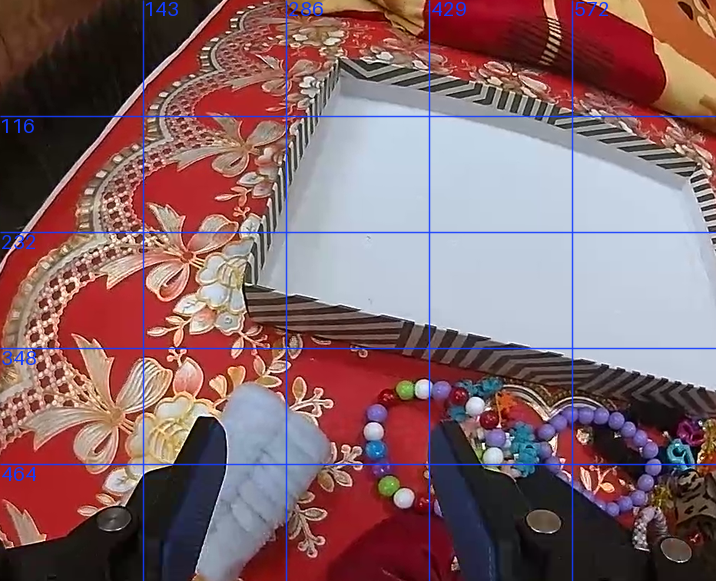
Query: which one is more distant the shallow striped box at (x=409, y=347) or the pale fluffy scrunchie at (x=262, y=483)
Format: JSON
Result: {"result": "shallow striped box"}
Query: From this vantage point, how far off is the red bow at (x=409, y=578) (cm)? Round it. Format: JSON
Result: {"result_cm": 17}
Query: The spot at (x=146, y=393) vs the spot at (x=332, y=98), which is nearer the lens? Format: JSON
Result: {"result": "spot at (x=146, y=393)"}
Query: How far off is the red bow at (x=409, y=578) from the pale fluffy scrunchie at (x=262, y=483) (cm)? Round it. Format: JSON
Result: {"result_cm": 8}
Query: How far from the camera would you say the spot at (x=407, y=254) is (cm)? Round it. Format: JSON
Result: {"result_cm": 28}
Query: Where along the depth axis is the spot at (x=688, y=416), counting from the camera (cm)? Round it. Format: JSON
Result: {"result_cm": 23}
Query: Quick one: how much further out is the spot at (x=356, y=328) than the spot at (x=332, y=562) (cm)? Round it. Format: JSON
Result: {"result_cm": 4}
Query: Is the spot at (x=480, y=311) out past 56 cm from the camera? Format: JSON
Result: {"result": false}
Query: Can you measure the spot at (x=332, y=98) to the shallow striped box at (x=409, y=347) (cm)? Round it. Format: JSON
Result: {"result_cm": 21}
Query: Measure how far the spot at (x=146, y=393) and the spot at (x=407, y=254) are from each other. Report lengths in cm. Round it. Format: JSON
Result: {"result_cm": 17}
